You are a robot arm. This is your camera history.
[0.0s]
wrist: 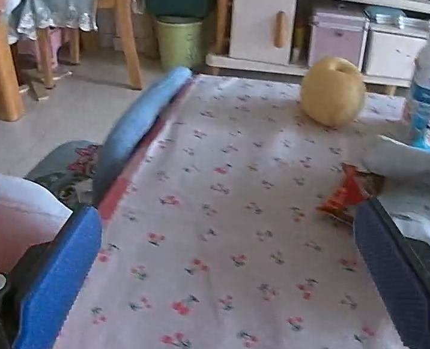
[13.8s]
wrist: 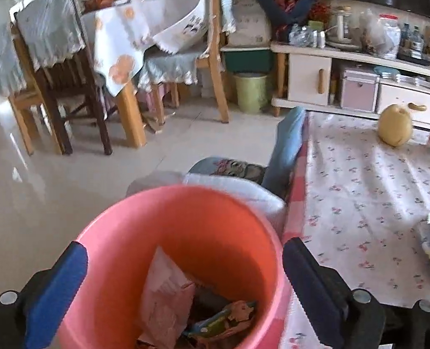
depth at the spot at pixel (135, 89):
141.0cm.
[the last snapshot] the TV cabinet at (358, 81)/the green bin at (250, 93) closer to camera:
The TV cabinet.
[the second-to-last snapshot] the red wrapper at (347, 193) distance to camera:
30.1cm.
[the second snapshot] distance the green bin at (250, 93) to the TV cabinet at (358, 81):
66.7cm.
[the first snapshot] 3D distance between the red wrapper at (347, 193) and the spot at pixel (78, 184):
47.7cm.
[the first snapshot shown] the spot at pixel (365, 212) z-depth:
10.7cm.
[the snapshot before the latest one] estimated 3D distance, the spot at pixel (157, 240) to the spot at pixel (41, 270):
21.0cm.
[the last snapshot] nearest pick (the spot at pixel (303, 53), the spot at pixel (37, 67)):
The spot at pixel (37, 67).
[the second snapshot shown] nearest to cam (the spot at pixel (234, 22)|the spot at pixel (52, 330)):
The spot at pixel (52, 330).
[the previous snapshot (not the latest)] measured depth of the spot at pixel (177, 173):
35.4cm.
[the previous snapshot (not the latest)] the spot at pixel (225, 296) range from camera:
25.0cm.
